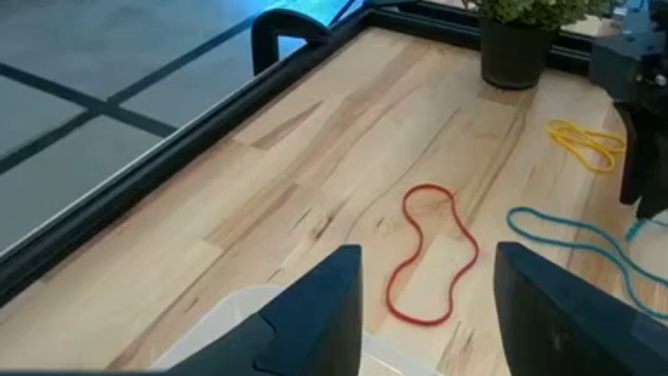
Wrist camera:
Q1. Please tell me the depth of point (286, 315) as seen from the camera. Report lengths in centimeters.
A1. 7.5

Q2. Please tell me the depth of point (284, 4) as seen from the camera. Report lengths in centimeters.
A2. 314.4

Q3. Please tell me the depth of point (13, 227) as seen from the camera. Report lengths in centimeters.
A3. 176.9

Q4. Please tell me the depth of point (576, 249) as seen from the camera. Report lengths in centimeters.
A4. 41.7

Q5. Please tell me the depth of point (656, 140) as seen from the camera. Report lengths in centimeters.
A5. 40.0

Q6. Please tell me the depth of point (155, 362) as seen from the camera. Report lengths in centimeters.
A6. 35.3

